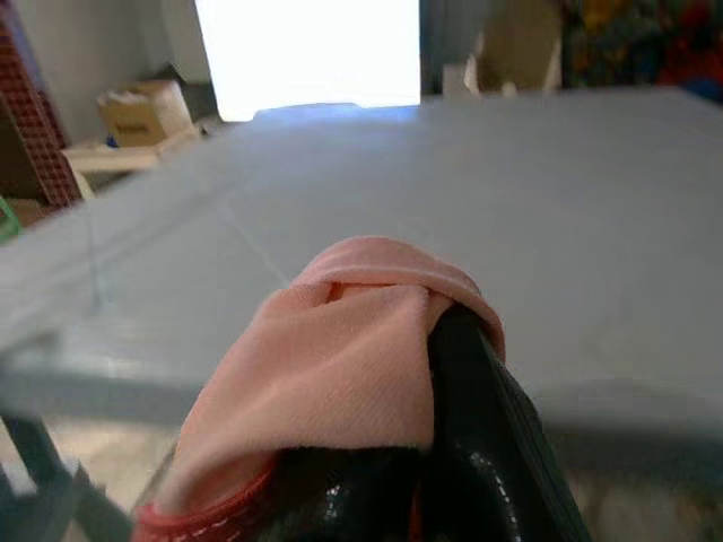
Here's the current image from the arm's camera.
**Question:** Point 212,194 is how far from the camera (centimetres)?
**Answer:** 44.6 cm

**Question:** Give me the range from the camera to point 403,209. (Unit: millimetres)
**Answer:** 378 mm

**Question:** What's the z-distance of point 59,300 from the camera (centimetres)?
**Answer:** 28.9 cm

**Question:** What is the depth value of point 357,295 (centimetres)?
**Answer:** 7.6 cm

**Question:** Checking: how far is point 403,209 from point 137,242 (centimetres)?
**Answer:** 21.6 cm

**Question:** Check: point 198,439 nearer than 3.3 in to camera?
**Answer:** yes

